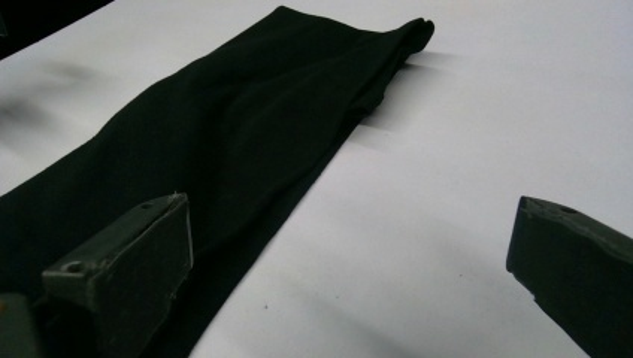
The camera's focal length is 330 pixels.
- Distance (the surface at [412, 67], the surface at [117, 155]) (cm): 23.8
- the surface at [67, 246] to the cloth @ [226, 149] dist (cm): 11.6
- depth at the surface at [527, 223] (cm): 8.4
